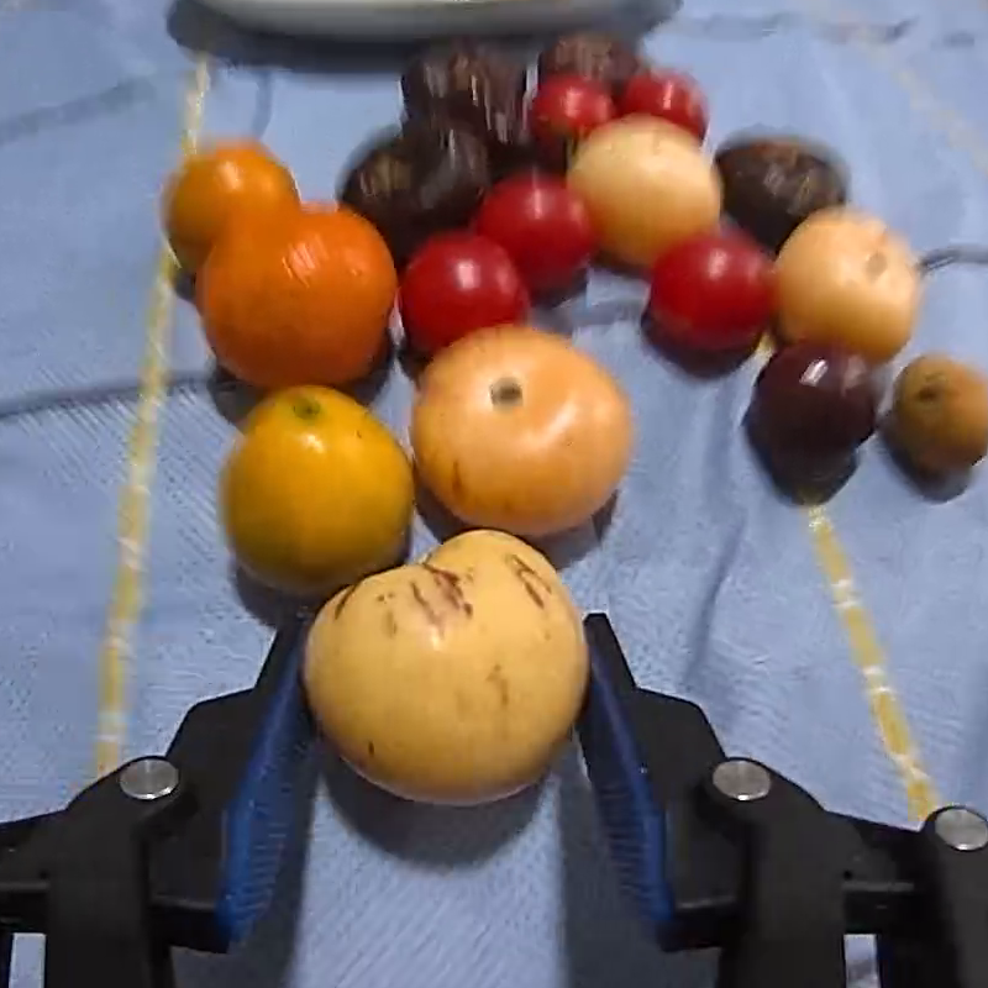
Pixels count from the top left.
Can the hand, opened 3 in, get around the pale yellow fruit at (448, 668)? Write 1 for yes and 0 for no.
1

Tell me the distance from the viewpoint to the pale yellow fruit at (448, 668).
3.7 in

